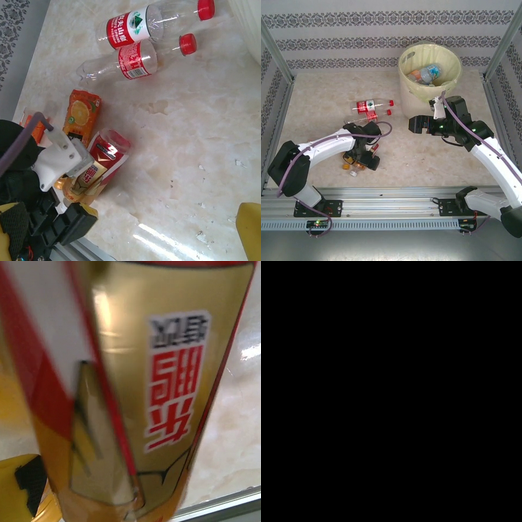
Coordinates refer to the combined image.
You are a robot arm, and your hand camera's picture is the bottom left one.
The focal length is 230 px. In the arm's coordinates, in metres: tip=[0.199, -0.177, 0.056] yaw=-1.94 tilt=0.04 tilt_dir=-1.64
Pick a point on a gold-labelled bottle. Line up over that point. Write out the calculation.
Gold-labelled bottle: pixel (149, 387)
Spot straight below the gripper: (158, 467)
Offset right in the picture ≈ -0.003 m
Offset up in the picture ≈ 0.048 m
Picture right, in the arm's axes = (cos(yaw), sin(yaw)) = (cos(-1.94), sin(-1.94)) = (-0.361, -0.933)
Picture up, in the arm's axes = (-sin(yaw), cos(yaw)) = (0.933, -0.361)
Move = offset right × picture right + offset up × picture up = -0.003 × (-0.361, -0.933) + 0.048 × (0.933, -0.361) = (0.046, -0.015) m
New position = tip + move = (0.199, -0.177) + (0.046, -0.015) = (0.245, -0.192) m
Distance to move = √(0.046² + (-0.015)²) = 0.048 m
Lined up to begin with (within 0.02 m)? 0.048 ≥ 0.02, so no
